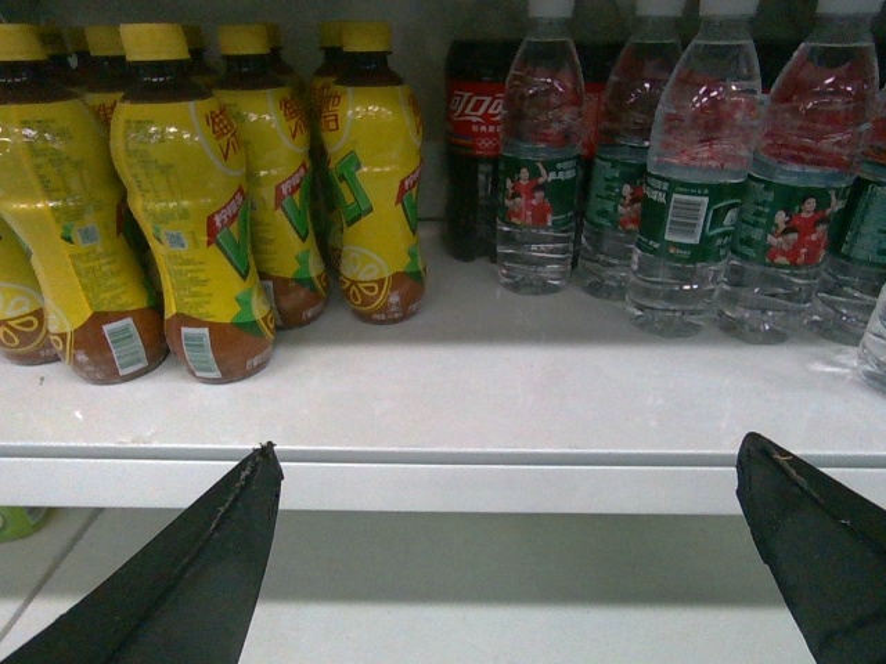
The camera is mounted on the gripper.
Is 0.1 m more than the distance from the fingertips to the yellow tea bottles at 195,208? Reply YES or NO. NO
